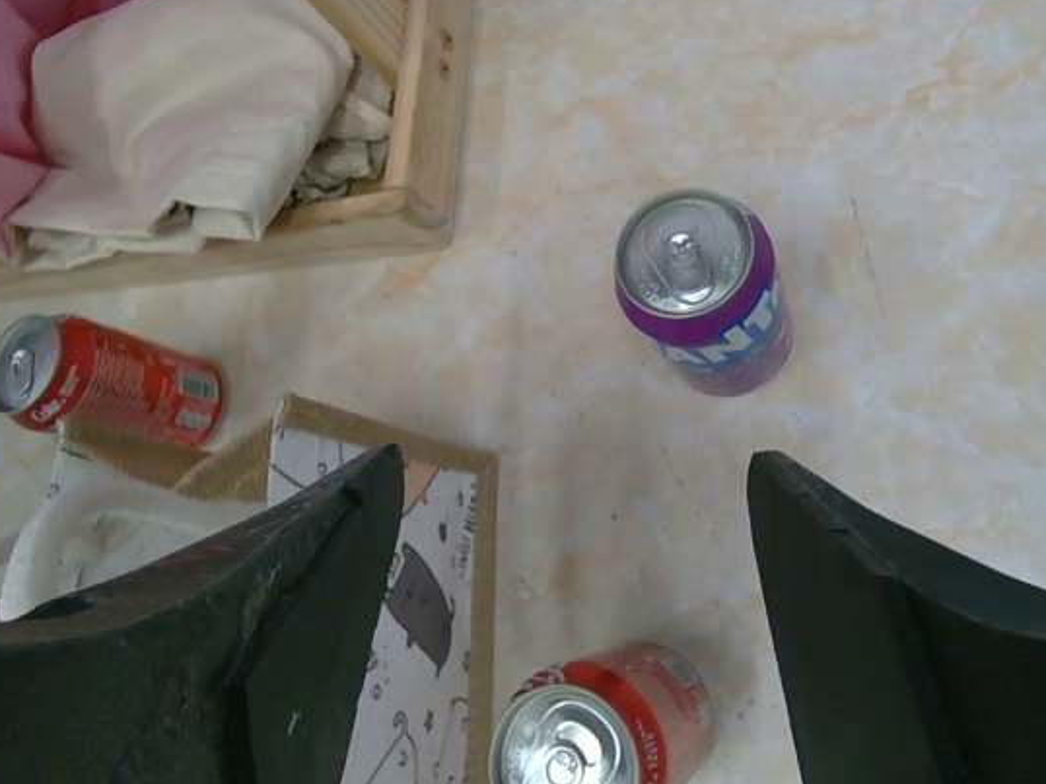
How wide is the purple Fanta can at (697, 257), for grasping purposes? 61 millimeters
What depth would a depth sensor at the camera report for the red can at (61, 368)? 387 millimeters
